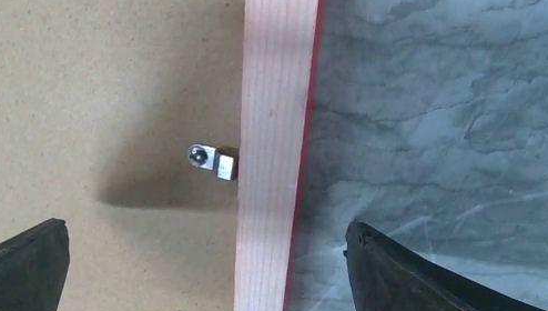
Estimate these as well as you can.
camera to the spot at (x=125, y=40) distance pls
Use inches. Roughly is fine. Format: JSON
Answer:
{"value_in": 5}
Depth estimate for the spot at (x=82, y=74), please. Use inches. Roughly is fine. Format: JSON
Answer:
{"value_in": 5}
What distance separates the frame rail at (x=277, y=130) from the camera (inches)? Roughly is fine. Format: JSON
Answer:
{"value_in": 5}
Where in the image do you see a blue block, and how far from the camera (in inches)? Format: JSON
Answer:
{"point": null, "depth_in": null}
Range to the metal clip (inches)? Roughly is fine. Format: JSON
Answer:
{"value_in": 6}
